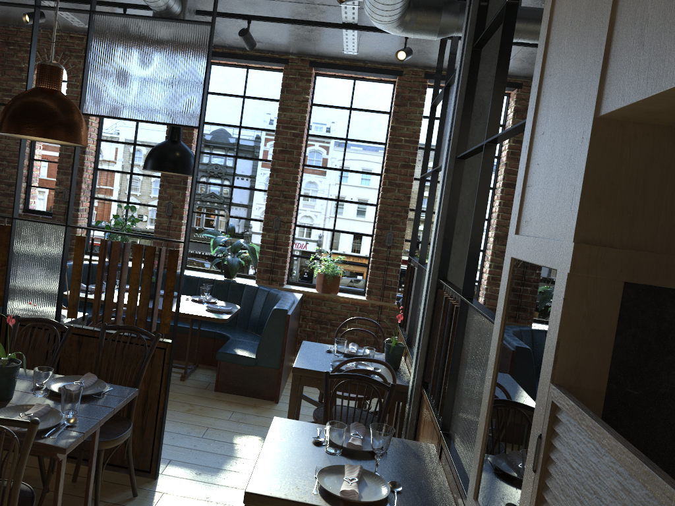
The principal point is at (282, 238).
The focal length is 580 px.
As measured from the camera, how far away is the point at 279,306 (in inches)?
202

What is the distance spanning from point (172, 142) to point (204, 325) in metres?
1.92

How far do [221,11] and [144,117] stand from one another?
7.12 feet

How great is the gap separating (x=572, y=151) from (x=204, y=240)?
18.2 feet

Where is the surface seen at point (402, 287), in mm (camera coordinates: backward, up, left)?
(-6477, -553, -1340)

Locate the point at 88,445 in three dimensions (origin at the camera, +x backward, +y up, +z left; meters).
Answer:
(-2.83, -1.01, 0.94)

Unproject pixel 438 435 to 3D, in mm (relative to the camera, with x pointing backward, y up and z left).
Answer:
(-2568, -872, -693)

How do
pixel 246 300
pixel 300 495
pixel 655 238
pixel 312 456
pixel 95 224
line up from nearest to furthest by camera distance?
pixel 655 238
pixel 300 495
pixel 312 456
pixel 246 300
pixel 95 224

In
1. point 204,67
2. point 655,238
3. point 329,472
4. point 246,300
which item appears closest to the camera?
point 655,238

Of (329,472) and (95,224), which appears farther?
(95,224)

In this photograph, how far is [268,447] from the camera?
2.38m

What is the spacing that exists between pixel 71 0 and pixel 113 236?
8.69ft

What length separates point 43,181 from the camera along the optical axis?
6780 millimetres

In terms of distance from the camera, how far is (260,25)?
5366 millimetres

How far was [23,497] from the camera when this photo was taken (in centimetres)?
227

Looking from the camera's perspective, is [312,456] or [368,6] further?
[368,6]

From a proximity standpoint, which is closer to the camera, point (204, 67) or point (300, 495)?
point (300, 495)

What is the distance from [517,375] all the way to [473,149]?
136cm

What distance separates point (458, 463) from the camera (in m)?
2.20

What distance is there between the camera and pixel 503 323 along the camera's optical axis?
1.79 meters

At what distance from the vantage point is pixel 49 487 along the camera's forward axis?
10.5 ft

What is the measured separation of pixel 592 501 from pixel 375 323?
3417 millimetres

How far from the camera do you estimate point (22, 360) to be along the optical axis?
3168 millimetres
